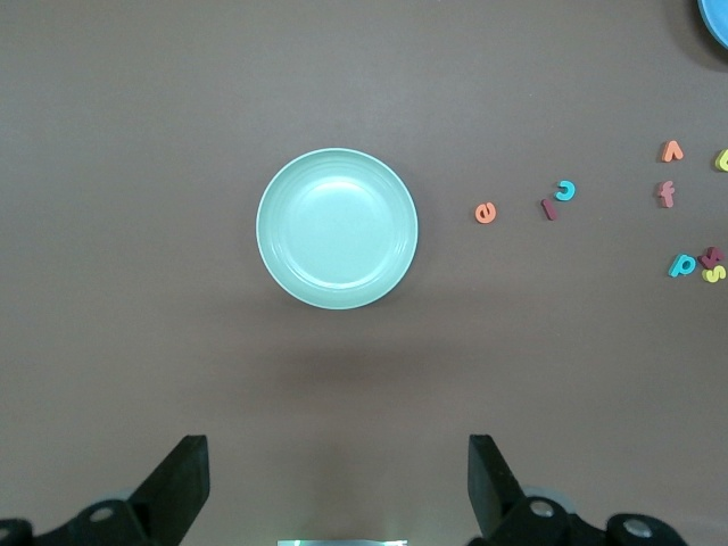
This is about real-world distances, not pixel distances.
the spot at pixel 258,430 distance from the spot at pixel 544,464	411 mm
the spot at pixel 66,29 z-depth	515 mm
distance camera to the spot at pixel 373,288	562 mm
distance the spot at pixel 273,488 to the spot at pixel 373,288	334 mm
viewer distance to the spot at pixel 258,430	618 mm
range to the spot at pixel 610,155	549 mm
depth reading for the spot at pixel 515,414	616 mm
